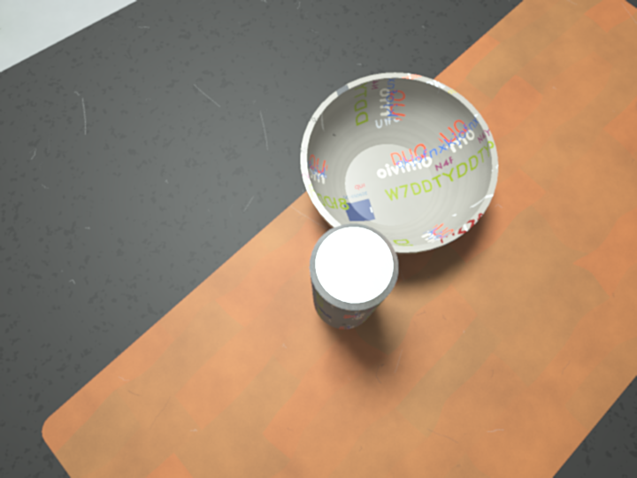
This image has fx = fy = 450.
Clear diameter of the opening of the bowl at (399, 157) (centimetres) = 15.1
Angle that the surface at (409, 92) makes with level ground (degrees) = 73
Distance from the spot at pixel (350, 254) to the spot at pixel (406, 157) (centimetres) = 19.5
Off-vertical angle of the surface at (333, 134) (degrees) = 36
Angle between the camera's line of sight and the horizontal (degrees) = 74
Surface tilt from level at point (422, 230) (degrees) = 45
